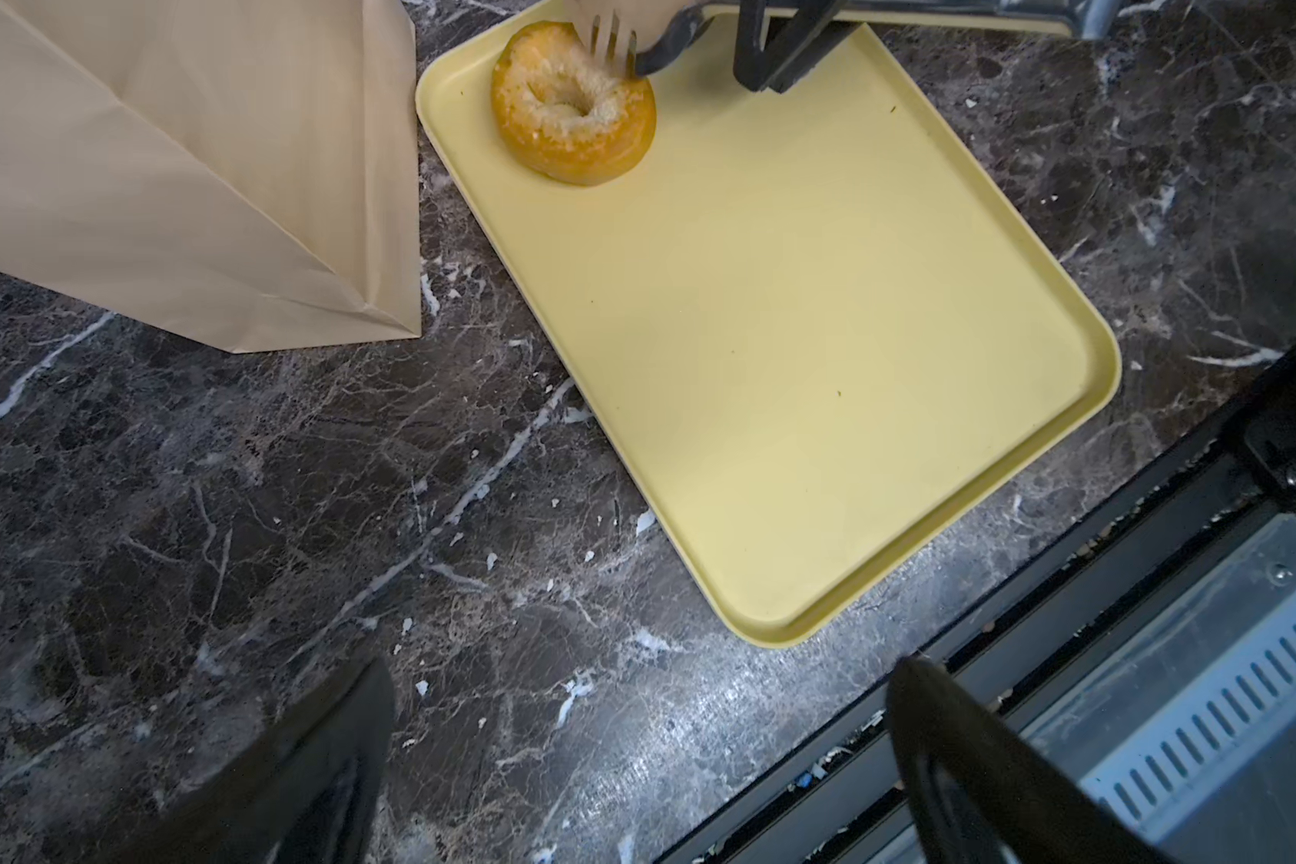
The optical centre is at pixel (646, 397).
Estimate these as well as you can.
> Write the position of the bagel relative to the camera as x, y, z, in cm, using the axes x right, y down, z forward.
(-3.8, -15.4, 30.8)
